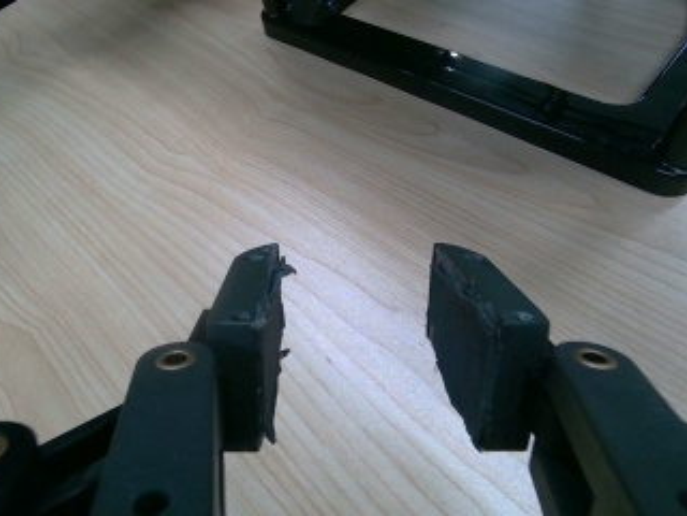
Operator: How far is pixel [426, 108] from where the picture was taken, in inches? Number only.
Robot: 10.1
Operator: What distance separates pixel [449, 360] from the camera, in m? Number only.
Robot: 0.093
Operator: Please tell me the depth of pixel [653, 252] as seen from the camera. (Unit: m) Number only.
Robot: 0.193
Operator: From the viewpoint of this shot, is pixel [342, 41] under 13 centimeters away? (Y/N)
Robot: N.
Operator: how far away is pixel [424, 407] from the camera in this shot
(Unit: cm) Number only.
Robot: 17.3
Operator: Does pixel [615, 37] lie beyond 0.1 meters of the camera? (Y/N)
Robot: Y.
